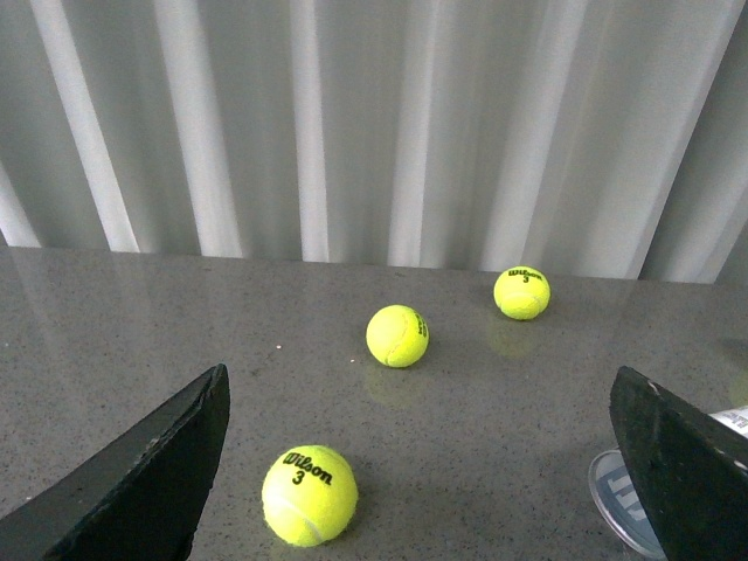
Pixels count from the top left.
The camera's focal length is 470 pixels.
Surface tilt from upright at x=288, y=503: 44 degrees
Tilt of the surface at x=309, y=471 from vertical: 84 degrees
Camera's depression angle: 30 degrees
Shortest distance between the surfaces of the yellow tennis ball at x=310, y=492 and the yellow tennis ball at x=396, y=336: 0.15 metres
